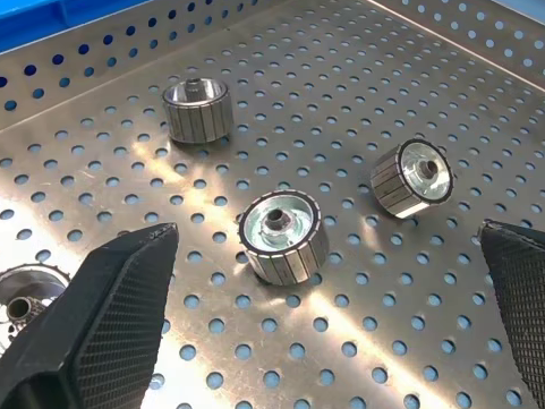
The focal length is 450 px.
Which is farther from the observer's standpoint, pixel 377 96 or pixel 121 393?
pixel 377 96

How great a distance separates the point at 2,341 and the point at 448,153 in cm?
25.7

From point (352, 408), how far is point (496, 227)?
4.77 inches

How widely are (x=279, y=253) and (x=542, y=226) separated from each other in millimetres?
166

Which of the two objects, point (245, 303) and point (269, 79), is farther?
point (269, 79)

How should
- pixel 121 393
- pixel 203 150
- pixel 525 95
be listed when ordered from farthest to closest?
pixel 525 95 → pixel 203 150 → pixel 121 393

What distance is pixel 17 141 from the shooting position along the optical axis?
9.87 inches

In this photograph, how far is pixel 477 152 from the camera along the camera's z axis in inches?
11.37

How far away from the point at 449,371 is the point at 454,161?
13.5 centimetres

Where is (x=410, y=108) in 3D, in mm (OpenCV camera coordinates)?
(96, -67, 308)

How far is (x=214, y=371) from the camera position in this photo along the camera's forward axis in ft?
0.617

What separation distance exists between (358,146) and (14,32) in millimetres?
206

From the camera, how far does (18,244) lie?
21.3 centimetres

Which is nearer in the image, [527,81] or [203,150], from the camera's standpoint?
[203,150]

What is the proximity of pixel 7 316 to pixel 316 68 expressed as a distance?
0.245 metres

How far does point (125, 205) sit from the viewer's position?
0.764 feet

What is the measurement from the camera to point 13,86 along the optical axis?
0.243m

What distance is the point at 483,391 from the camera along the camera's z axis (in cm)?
19.6

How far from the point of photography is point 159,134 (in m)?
0.267

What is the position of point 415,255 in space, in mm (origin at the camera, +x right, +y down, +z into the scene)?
(75, 26, 234)

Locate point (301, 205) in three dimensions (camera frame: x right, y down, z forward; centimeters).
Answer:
(1.4, 0.0, 21.2)

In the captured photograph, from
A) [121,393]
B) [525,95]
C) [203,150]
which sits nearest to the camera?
[121,393]

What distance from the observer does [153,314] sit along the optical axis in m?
0.088
